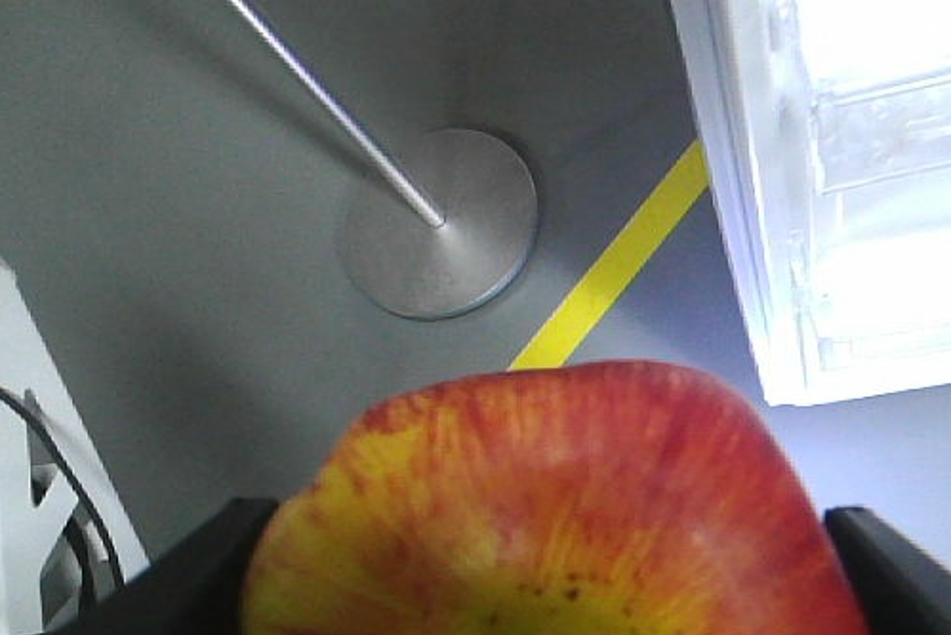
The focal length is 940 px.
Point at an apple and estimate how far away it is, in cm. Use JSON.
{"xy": [551, 595], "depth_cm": 9.3}
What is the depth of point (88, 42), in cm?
158.0
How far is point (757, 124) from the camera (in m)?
0.429
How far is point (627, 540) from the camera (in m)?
0.094
